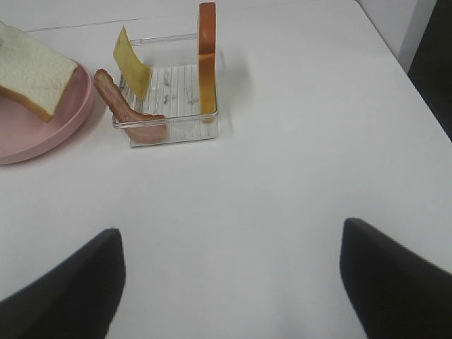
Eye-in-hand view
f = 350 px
the bacon strip at [146, 134] left-right relation to gripper:
Left
TCP to the bacon strip at [146, 134] along tool axis:
34.1 cm
